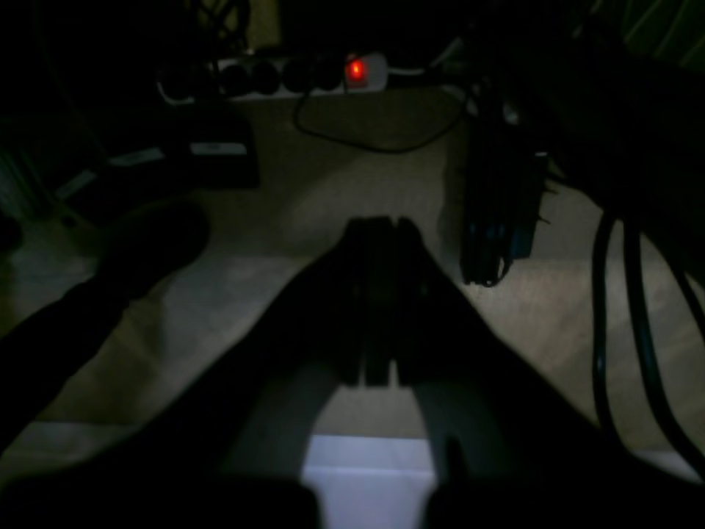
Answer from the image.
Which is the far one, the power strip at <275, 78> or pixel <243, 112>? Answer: When the power strip at <275, 78> and pixel <243, 112> are compared by camera distance, the farther is pixel <243, 112>.
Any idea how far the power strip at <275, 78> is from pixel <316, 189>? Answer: The Euclidean distance from the power strip at <275, 78> to pixel <316, 189> measures 0.239 metres.
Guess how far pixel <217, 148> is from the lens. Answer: The camera depth at pixel <217, 148> is 0.643 metres.
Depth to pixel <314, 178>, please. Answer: Relative to the camera, pixel <314, 178> sits at a depth of 0.712 metres.
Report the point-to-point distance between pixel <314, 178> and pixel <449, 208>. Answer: distance from pixel <314, 178> to pixel <449, 208> is roughly 0.245 metres
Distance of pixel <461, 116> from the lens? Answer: Pixel <461, 116> is at a depth of 0.624 metres.
